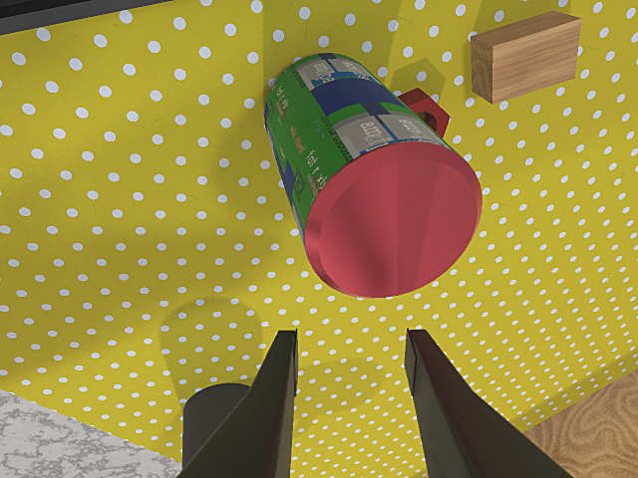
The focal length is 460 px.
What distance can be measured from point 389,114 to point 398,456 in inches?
17.47

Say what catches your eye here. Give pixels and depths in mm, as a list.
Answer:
- block (524,56): 239 mm
- can (368,179): 145 mm

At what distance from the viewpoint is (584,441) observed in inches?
20.90

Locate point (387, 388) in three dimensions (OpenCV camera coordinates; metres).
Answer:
(0.063, 0.138, 0.424)

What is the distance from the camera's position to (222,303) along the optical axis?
12.66 inches

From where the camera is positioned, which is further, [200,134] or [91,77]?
[200,134]

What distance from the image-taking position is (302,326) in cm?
35.2

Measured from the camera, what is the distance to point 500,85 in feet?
0.805

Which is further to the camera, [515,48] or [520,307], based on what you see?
[520,307]

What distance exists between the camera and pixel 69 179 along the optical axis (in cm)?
24.8

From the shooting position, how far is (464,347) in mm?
413

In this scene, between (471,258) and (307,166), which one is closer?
(307,166)

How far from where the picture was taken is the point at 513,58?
238 mm

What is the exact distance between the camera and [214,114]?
9.64 inches

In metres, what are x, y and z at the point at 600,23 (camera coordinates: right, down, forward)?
(0.161, -0.123, 0.263)

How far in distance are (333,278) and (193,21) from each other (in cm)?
14.4

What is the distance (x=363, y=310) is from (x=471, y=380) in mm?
167
